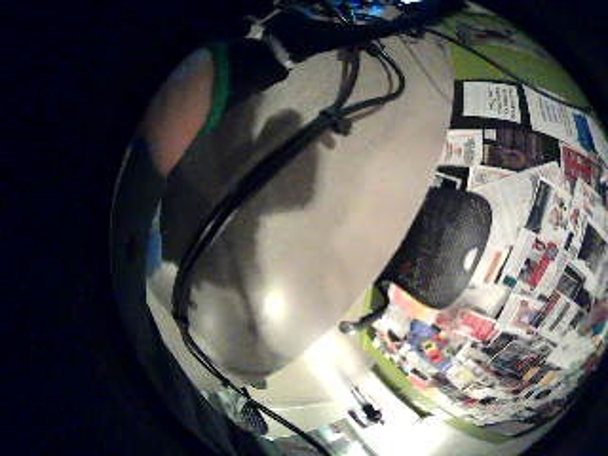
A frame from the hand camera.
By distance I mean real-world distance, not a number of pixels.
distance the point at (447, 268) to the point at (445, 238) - 86 mm
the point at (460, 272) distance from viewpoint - 308 mm
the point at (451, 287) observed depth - 324 mm
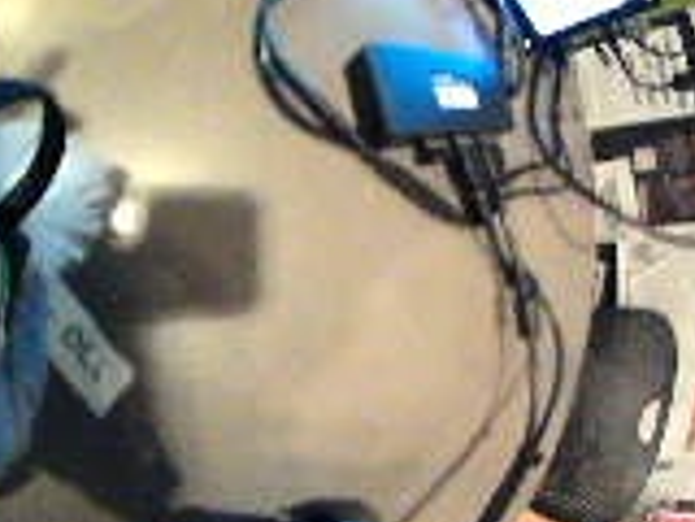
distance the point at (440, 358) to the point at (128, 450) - 128 mm
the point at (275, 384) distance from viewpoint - 108 mm
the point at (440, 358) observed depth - 148 mm
